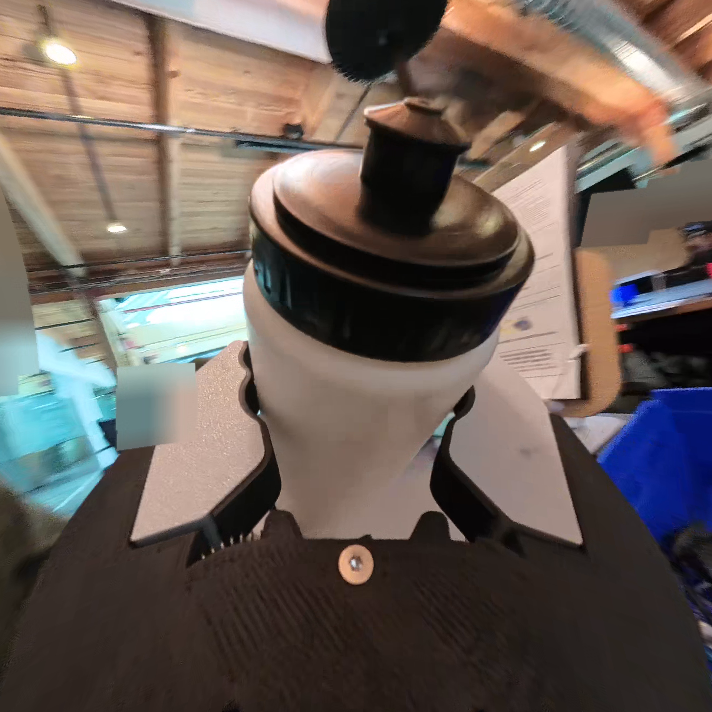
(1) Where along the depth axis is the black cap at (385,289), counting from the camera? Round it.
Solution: Around 5 cm
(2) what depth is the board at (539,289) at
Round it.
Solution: Around 46 cm
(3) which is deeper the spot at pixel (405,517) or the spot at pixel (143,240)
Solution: The spot at pixel (143,240)
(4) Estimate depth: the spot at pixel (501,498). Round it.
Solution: Around 6 cm
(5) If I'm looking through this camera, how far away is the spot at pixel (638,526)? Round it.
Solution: Around 6 cm
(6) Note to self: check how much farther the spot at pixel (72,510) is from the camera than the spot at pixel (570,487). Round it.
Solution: Around 408 cm
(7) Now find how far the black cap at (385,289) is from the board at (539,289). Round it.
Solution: Around 50 cm
